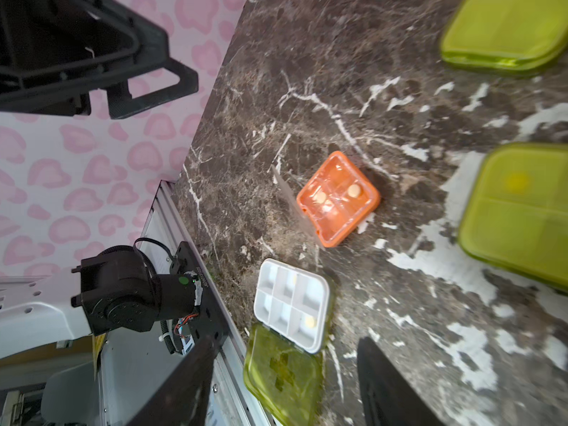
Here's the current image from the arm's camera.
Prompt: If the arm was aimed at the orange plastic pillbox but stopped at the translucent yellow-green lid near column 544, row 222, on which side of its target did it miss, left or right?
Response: Right.

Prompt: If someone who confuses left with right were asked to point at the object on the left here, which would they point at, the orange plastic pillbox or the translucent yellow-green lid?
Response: The translucent yellow-green lid.

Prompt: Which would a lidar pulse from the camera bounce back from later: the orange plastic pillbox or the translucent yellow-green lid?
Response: The orange plastic pillbox.

